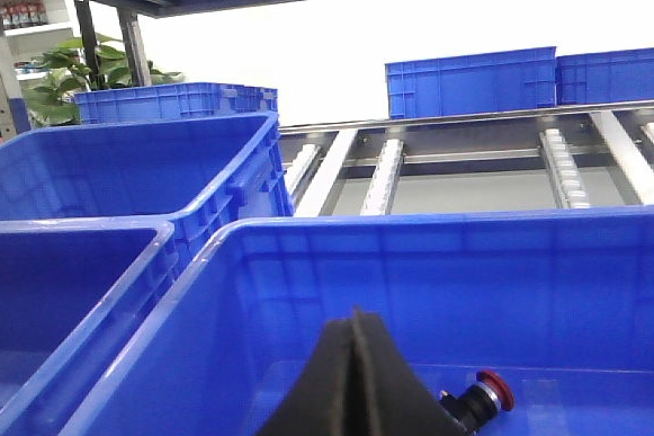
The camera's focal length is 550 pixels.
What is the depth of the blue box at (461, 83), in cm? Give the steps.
Real size ≈ 41.4 cm
Opposite edges: (389, 90), (554, 76)
Size in pixels = √((554 − 389)² + (90 − 76)²) = 166 px
Distance = focal length × real size ÷ size in pixels = 550 × 41.4 ÷ 166 = 137.2 cm
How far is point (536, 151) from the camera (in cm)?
108.1
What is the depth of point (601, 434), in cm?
44.1
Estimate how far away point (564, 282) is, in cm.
46.1
